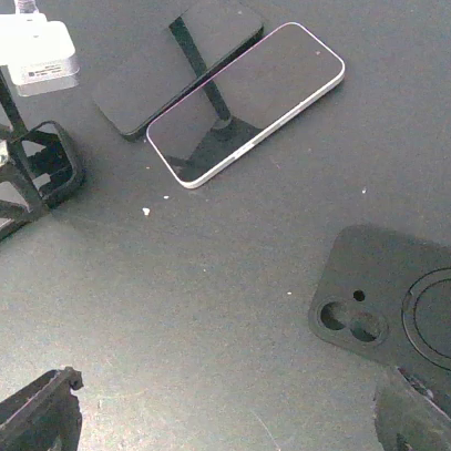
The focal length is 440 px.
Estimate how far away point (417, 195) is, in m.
0.272
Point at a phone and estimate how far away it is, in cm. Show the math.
Pixel: (217, 29)
Opposite edges: (107, 118), (245, 7)
Size in pixels = √((245 − 107)² + (118 − 7)²) = 177 px
True size ≈ 14.6 cm
Distance = focal length × true size ÷ size in pixels = 440 × 14.6 ÷ 177 = 36.3 cm
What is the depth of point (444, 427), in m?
0.067
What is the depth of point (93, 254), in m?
0.323
